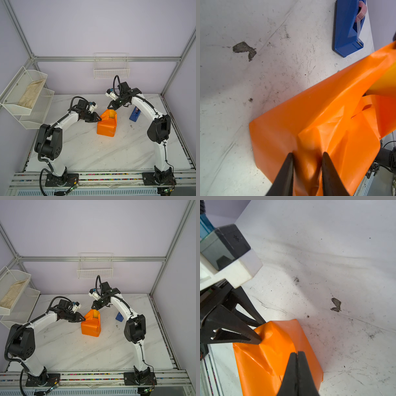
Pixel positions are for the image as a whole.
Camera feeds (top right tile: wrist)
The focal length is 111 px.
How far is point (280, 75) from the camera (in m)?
0.210
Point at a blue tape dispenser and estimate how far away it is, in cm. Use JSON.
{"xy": [345, 34], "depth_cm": 29.4}
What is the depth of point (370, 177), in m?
0.460
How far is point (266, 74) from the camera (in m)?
0.193
